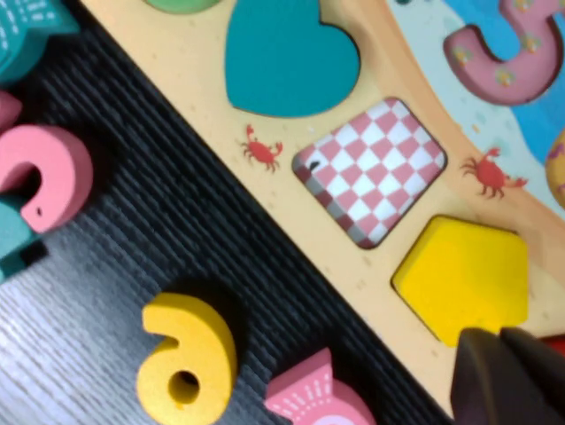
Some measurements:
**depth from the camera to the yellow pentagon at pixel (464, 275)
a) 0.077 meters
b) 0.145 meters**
b) 0.145 meters

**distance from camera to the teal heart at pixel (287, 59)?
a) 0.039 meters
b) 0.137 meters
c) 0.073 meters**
b) 0.137 meters

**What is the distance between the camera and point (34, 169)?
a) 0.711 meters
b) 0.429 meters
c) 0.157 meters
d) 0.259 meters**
c) 0.157 meters

